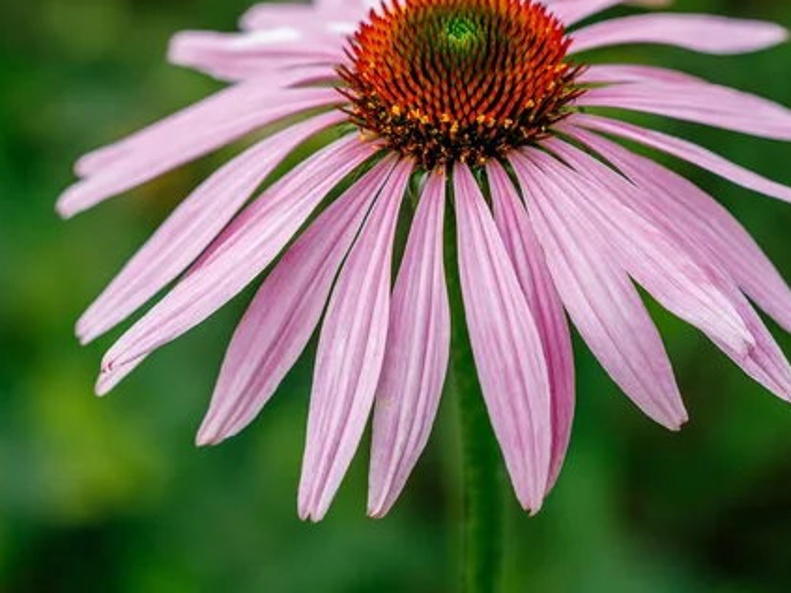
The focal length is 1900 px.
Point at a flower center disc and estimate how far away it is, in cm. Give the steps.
Pixel: (459, 72)
Opposite edges: (343, 79), (576, 66)
Apparent size = sqrt((576 - 343)**2 + (79 - 66)**2) = 233 px
True size ~ 3.1 cm
Distance = focal length * true size / apparent size = 1900 * 3.1 / 233 = 25.3 cm
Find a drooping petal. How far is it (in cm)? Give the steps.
Pixel: (348, 356)
Opposite edges: (311, 517), (401, 161)
Apparent size = sqrt((401 - 311)**2 + (517 - 161)**2) = 367 px
True size ~ 4.1 cm
Distance = focal length * true size / apparent size = 1900 * 4.1 / 367 = 21.2 cm
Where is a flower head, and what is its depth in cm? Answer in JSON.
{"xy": [502, 186], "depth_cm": 23.4}
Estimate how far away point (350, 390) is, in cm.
21.1
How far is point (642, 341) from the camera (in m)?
0.211
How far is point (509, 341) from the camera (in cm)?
21.2
